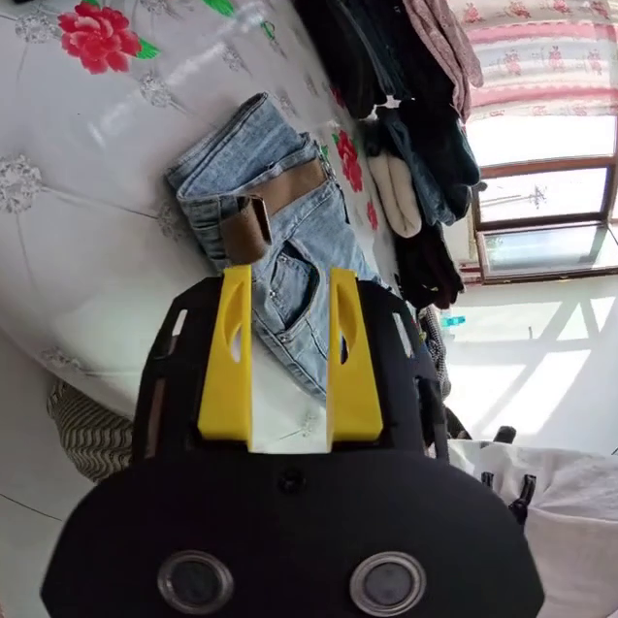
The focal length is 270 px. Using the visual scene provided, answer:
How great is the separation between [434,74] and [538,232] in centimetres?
245.7

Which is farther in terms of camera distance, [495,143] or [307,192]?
[495,143]

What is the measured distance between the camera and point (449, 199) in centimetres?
65.7

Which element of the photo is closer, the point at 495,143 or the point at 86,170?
the point at 86,170

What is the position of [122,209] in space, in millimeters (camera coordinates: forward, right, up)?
(141, -120, 61)

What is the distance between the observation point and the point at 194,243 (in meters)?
0.195

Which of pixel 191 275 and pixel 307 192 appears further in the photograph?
pixel 307 192

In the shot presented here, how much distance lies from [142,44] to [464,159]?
0.692 meters

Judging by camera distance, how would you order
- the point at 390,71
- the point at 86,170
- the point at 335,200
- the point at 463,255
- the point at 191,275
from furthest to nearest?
1. the point at 463,255
2. the point at 390,71
3. the point at 335,200
4. the point at 191,275
5. the point at 86,170

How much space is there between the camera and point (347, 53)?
422 millimetres

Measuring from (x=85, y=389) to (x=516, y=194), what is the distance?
2.865 metres

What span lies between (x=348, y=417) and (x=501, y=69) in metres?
1.944

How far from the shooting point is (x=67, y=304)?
0.119m

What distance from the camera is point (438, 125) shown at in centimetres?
50.7

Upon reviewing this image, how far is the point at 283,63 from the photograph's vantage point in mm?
305

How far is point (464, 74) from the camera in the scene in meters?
0.392

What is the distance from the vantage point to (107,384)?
0.149 m

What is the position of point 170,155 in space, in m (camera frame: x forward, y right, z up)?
(0.170, -0.107, 0.115)

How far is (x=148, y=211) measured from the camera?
0.159m

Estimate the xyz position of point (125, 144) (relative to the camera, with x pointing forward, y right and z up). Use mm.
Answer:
(136, -125, 108)

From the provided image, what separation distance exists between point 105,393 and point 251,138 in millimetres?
239

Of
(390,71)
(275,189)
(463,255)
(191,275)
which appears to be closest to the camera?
(191,275)
